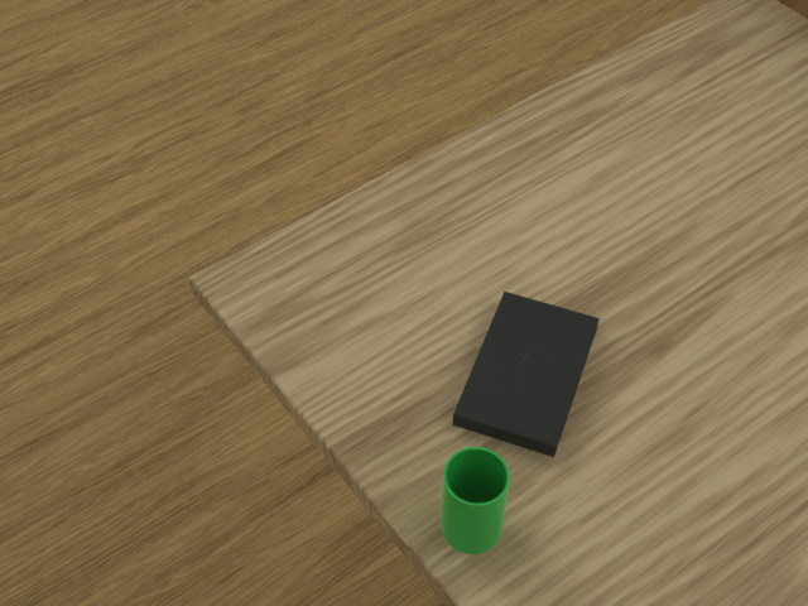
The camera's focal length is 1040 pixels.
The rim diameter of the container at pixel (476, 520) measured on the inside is 4.7 centimeters.
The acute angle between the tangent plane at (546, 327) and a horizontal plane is 0 deg.
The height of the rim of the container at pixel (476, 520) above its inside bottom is 7.7 centimeters.
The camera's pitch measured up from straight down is 39 deg.
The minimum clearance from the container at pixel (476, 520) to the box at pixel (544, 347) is 6.1 centimeters.
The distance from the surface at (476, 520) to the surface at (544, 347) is 21.2 centimeters.
